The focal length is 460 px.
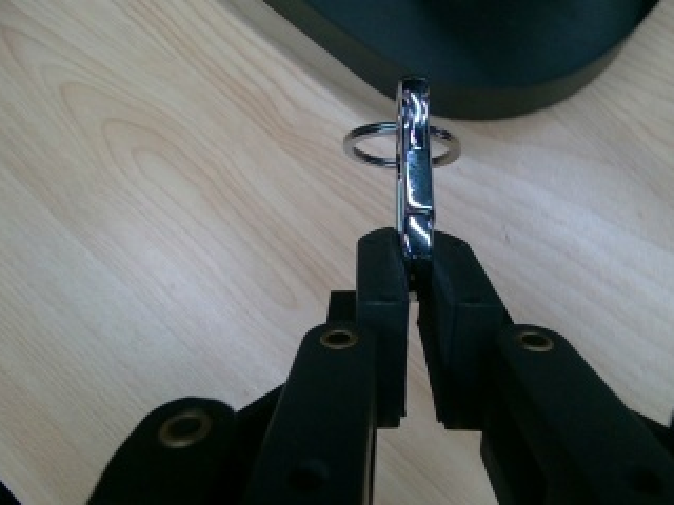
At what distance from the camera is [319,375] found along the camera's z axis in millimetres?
65

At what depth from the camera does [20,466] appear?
19.9cm

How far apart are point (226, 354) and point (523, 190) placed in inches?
5.61

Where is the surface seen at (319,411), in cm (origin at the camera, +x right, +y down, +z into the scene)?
(-0.2, 2.0, 5.9)

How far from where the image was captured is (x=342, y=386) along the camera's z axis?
6.3 cm

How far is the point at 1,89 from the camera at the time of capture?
229 mm

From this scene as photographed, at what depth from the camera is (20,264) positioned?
0.214 metres

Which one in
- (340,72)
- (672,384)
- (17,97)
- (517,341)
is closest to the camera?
(517,341)

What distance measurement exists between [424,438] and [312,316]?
0.217 feet

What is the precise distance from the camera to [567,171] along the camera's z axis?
7.36 inches

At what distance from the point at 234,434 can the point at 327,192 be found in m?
0.148

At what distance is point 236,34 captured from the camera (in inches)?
8.53

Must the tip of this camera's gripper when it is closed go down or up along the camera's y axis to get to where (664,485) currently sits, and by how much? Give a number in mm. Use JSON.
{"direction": "down", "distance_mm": 18}

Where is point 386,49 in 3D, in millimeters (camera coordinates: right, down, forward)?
(23, -91, 204)

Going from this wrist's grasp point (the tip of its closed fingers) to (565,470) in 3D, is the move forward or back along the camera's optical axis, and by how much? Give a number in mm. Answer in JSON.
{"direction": "back", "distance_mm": 61}

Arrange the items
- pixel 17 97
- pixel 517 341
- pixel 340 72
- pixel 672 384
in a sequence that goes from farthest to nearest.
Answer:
pixel 17 97
pixel 340 72
pixel 672 384
pixel 517 341

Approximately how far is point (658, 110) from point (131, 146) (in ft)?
0.766

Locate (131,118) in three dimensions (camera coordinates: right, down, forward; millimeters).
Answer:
(-94, -62, 217)

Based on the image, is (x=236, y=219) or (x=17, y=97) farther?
(x=17, y=97)

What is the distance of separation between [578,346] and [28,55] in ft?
0.927

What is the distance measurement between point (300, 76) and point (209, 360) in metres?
0.131

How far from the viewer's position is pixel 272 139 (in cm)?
20.6

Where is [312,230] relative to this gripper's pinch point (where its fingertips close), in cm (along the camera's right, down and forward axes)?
(-2.7, -1.6, 8.6)

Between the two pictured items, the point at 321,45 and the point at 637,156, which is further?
the point at 321,45

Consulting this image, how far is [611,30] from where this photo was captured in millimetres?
191

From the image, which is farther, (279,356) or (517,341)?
(279,356)

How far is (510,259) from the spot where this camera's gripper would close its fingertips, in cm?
9.2
